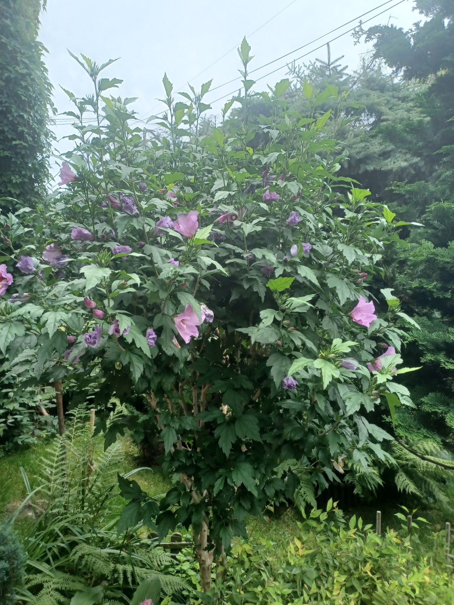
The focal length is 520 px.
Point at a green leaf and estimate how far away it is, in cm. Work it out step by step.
Position in the image: (392, 404)
Edge pixels: (389, 392), (394, 427)
Span in pixels = sqrt((394 - 389)**2 + (427 - 392)**2) = 35 px
Physical span ~ 9.0 cm
Distance from the camera = focal length * physical span / span in pixels = 520 * 9.0 / 35 = 133.7 cm
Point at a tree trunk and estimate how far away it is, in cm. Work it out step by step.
Position in the image: (204, 557)
Edge pixels: (202, 521), (206, 591)
Span in pixels = sqrt((206 - 202)**2 + (591 - 521)**2) = 70 px
Physical span ~ 27.1 cm
Distance from the camera = focal length * physical span / span in pixels = 520 * 27.1 / 70 = 201.3 cm
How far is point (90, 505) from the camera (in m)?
2.452
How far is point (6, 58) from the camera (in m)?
3.991
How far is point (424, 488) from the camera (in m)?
3.314
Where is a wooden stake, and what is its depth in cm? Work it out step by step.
Position in the image: (59, 406)
Edge pixels: (57, 380), (61, 434)
Span in pixels = sqrt((61 - 57)**2 + (434 - 380)**2) = 54 px
Physical span ~ 34.0 cm
Distance from the camera = focal length * physical span / span in pixels = 520 * 34.0 / 54 = 327.4 cm
